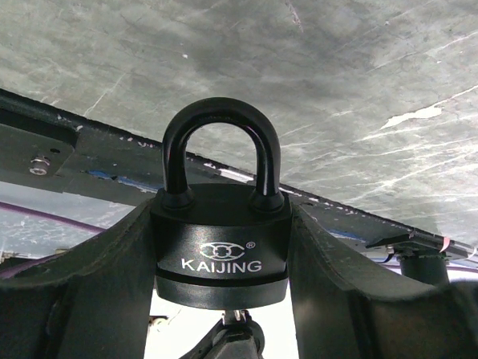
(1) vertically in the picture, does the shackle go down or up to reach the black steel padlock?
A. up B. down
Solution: B. down
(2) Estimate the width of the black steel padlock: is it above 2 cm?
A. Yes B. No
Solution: A. Yes
